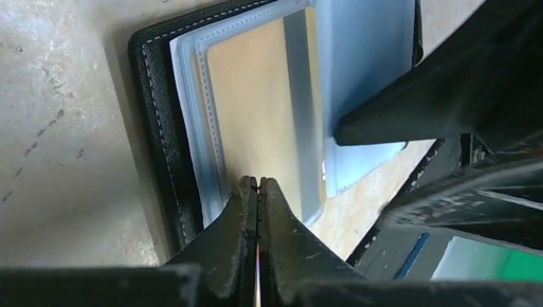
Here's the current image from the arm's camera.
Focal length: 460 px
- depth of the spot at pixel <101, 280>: 3.3 centimetres
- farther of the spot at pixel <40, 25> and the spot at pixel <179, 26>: the spot at pixel <179, 26>
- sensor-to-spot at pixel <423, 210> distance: 16.4 centimetres
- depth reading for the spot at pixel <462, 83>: 19.1 centimetres
